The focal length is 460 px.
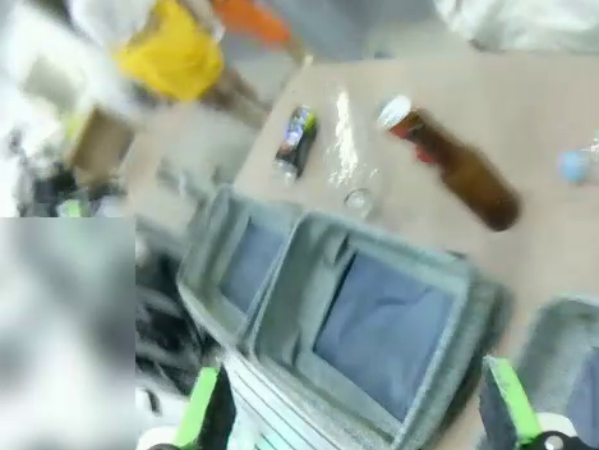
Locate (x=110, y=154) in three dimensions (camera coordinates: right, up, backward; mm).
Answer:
(-1013, 385, -2314)

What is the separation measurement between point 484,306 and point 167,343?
2.121 meters

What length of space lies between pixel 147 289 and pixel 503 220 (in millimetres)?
2035

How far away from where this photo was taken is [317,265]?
0.671m

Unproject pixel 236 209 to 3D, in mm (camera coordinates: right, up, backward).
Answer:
(-125, 32, -918)

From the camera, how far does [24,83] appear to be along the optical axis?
4.324 metres

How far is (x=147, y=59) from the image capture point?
7.188 feet

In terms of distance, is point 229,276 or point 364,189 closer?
point 364,189

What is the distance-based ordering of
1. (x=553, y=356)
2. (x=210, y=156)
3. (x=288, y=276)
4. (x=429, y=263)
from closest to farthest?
(x=553, y=356) → (x=429, y=263) → (x=288, y=276) → (x=210, y=156)

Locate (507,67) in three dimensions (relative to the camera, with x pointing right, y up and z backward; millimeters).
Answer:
(295, 234, -595)

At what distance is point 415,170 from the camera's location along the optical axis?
25.66 inches

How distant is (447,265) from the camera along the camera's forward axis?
0.445m

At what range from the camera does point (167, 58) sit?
2231 mm

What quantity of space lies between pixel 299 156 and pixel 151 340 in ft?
5.847

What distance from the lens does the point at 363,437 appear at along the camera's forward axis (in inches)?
17.88

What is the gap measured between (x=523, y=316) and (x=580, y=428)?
14.0 centimetres

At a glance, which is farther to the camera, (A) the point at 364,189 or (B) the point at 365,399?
(A) the point at 364,189

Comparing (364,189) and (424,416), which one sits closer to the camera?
(424,416)

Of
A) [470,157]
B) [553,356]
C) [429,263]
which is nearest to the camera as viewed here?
[553,356]

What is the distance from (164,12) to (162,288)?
1431mm

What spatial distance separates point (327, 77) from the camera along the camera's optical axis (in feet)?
3.109

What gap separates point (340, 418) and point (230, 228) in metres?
0.519

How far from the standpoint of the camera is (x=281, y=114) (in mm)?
1031
